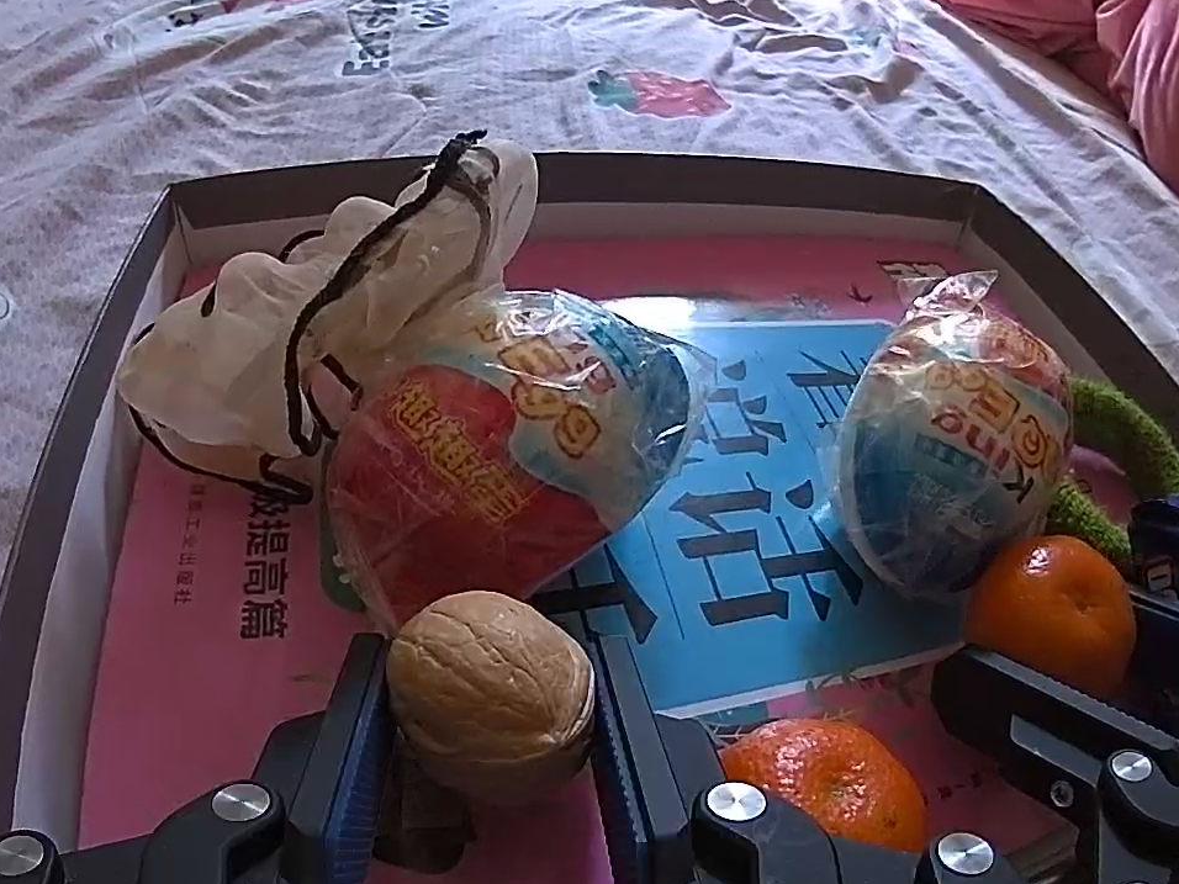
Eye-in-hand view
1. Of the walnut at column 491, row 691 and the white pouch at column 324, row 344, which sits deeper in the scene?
It would be the white pouch.
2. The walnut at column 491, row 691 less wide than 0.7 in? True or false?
false
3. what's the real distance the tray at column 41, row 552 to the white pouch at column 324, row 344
Estimated: 2.7 in.
